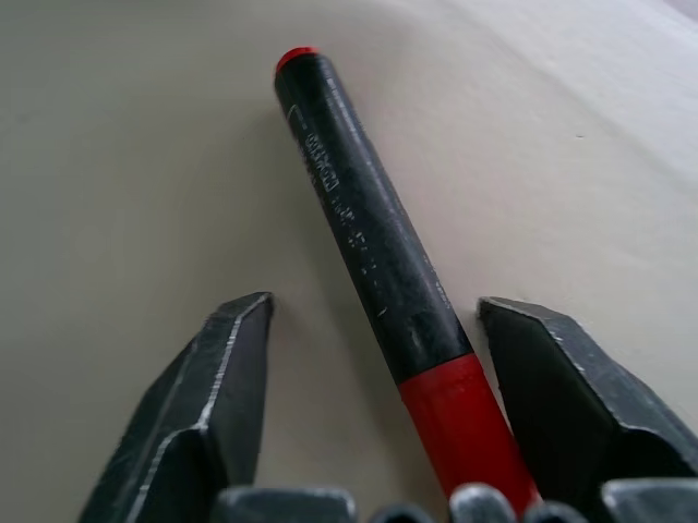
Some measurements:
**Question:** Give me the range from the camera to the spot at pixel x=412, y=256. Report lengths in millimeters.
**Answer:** 95mm

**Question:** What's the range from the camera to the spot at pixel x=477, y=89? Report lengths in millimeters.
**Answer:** 139mm

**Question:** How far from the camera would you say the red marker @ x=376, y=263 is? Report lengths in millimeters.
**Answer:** 95mm

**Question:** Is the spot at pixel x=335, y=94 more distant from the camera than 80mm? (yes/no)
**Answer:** yes

